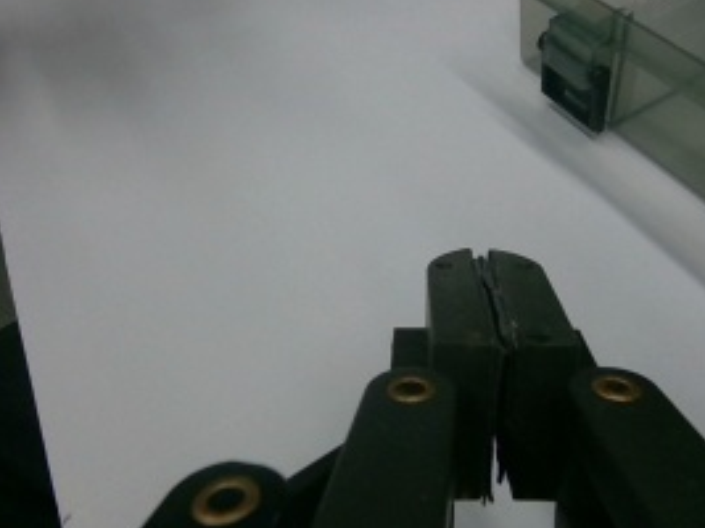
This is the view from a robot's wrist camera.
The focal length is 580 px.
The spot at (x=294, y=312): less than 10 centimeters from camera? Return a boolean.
False

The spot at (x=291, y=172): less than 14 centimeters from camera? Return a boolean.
False

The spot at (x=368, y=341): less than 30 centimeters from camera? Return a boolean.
True

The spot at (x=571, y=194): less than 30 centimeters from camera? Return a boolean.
True

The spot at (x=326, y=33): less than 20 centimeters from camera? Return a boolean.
False

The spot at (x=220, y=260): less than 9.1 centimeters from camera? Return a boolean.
False

